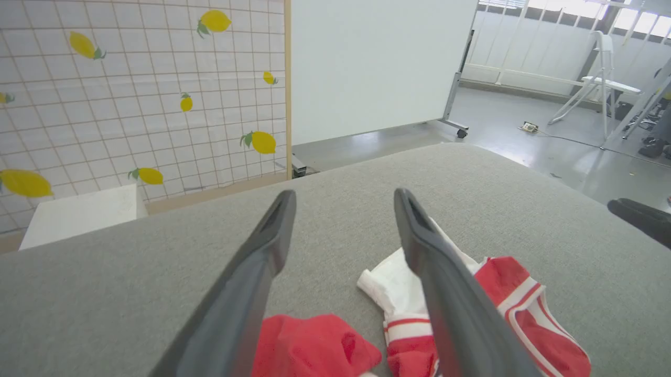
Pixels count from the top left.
**How far from the camera would you say the surface at (x=103, y=333) is, in millimetres?**
189 mm

**Would the surface at (x=509, y=76) be farther from the viewpoint than the surface at (x=250, y=133)? True or false?**
True

**Which of the surface at (x=285, y=276) and the surface at (x=229, y=147) is the camera farther from?**
The surface at (x=229, y=147)

**how far away is the surface at (x=431, y=160) from the camera in this shot
(in millimetres)**
524 mm

**Depth of the surface at (x=213, y=186) from the viewer, in millimetres?**
853 mm

